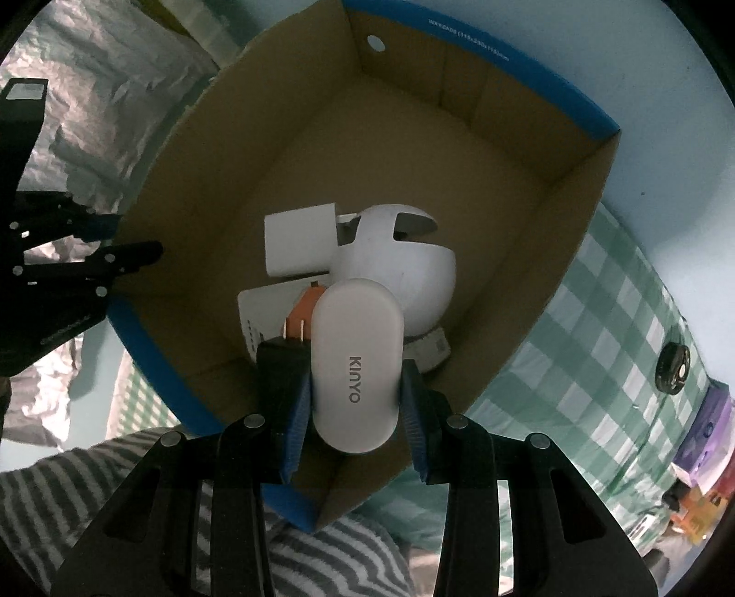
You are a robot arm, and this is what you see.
From the camera's point of view, which is nearer: the point at [194, 388] or the point at [414, 202]? Reply in plain English.
Answer: Looks like the point at [194, 388].
From the camera's point of view, which is nearer: the point at [235, 398] or the point at [284, 494]? Reply in plain English.
Answer: Looks like the point at [284, 494].
From the camera's point of view, which is nearer: the point at [365, 289] or the point at [318, 504]? Reply in plain English.
Answer: Looks like the point at [365, 289].
Need depth of the point at [152, 324] from the camera. Report lengths in inches. A rough figure will do. Reply in plain English.
Answer: Roughly 7 inches.
Distance, the point at [318, 504] to the point at [152, 324] (inches)? A rough figure will do. Reply in plain English.
Answer: Around 7 inches, point to point.
